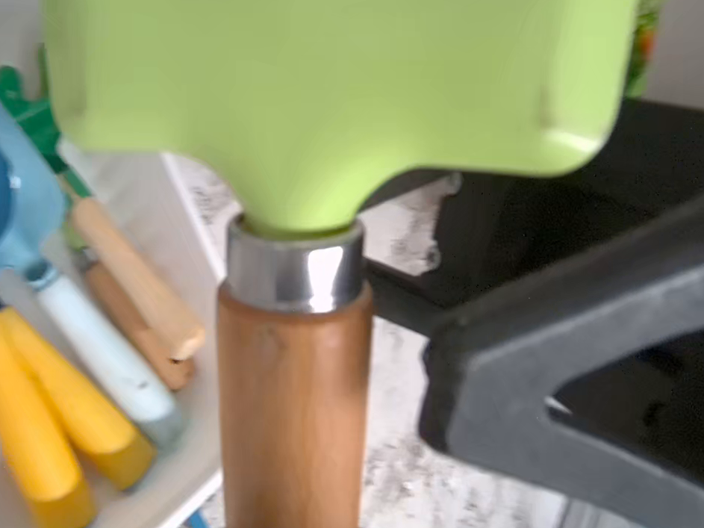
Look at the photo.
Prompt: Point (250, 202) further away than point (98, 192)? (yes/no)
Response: No

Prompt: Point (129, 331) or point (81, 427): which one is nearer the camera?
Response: point (81, 427)

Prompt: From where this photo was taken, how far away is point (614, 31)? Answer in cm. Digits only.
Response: 5.6

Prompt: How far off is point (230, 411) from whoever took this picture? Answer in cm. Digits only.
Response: 6.6

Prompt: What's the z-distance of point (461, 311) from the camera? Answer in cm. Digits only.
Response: 7.0

